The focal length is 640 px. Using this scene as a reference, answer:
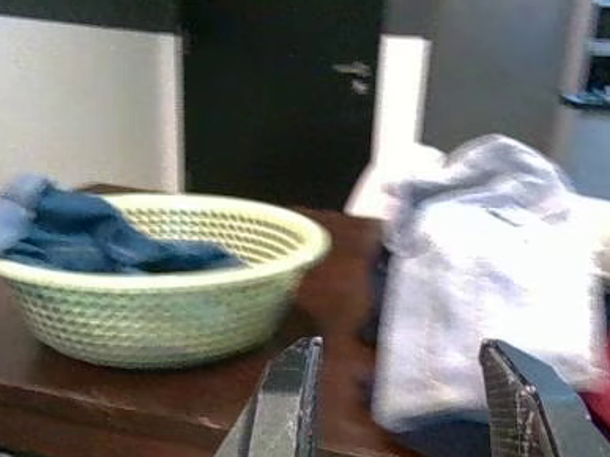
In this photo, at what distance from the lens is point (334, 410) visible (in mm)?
423

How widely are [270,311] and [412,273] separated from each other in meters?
0.138

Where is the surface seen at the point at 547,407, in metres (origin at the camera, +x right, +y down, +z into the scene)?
(0.032, 0.024, 0.081)

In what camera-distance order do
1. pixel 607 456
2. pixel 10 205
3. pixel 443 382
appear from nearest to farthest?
pixel 607 456 → pixel 443 382 → pixel 10 205

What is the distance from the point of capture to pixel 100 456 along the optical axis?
1.446 ft

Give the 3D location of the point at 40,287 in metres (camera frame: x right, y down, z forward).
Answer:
(-0.179, 0.041, 0.438)

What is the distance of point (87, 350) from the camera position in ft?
1.507

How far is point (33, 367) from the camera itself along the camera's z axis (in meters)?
0.468

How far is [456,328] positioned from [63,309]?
266 millimetres

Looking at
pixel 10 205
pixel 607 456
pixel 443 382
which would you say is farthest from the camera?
pixel 10 205

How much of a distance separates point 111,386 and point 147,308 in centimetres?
6.3

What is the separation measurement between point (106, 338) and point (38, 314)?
0.177 ft

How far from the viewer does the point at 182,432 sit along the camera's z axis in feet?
1.349

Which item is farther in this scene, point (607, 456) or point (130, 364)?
point (130, 364)

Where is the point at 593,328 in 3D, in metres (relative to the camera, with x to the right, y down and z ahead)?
(0.154, 0.053, 0.329)

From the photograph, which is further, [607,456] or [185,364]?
[185,364]

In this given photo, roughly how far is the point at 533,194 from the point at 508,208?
0.024m

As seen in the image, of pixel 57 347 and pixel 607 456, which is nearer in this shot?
pixel 607 456

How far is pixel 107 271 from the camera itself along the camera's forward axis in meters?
0.497

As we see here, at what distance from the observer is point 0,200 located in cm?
51.7

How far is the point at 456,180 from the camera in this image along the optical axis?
0.493 meters

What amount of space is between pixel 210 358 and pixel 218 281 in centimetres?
7.0

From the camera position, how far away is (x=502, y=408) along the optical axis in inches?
3.66
